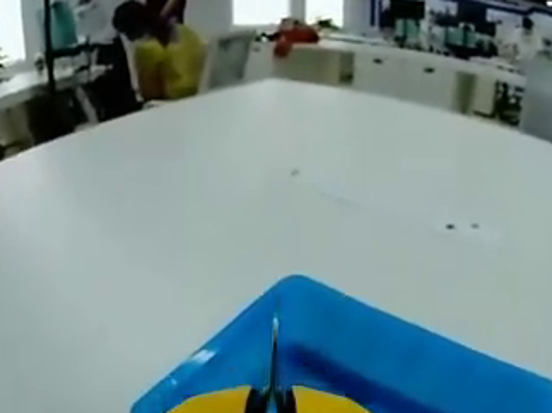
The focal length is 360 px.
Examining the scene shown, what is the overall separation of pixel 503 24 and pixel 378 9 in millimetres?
1988

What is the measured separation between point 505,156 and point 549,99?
908 mm

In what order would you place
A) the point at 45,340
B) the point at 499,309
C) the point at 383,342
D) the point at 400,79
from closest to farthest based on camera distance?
the point at 383,342
the point at 45,340
the point at 499,309
the point at 400,79

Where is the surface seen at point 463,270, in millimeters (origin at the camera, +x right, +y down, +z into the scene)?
(164, 55, 281)

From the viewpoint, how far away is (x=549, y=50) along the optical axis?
10.923ft

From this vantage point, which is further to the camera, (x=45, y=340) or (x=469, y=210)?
(x=469, y=210)

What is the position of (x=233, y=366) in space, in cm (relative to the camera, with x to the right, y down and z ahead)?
(-2.2, 8.2, 17.2)

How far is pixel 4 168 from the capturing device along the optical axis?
1.609 feet

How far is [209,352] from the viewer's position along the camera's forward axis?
15.7cm

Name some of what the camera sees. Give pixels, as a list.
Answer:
- tweezers (274, 366)

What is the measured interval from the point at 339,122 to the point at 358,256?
0.420m

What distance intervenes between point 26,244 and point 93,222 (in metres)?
0.077

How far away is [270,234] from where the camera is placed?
12.96 inches

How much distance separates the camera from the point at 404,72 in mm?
2261

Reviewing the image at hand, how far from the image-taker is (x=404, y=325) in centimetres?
16.5

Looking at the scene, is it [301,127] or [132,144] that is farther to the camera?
[301,127]

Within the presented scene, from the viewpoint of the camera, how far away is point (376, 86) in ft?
7.955

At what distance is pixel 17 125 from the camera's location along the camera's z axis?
86.13 inches
